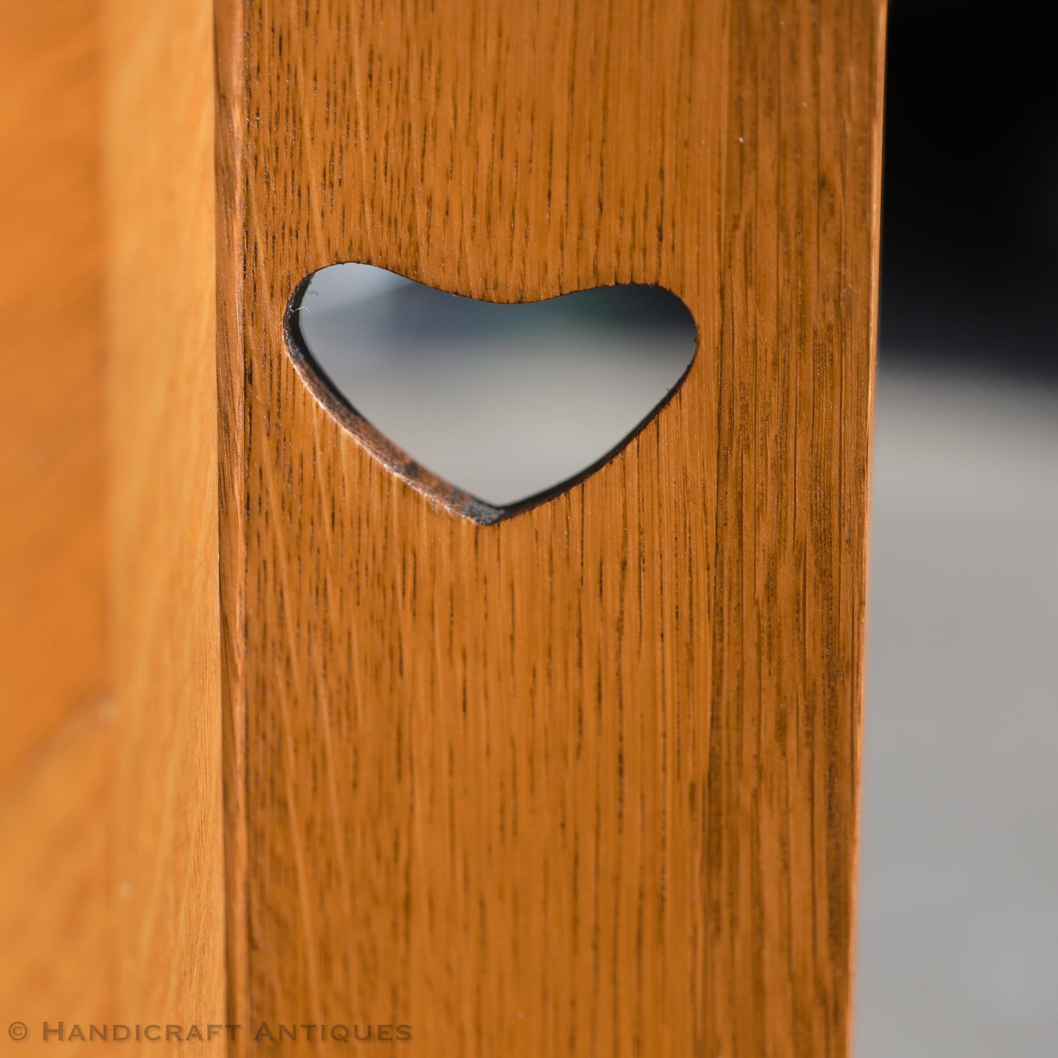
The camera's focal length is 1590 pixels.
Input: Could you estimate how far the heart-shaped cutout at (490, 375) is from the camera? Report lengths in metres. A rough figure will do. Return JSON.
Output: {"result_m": 0.16}
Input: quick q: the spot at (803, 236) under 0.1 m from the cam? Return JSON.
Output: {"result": true}
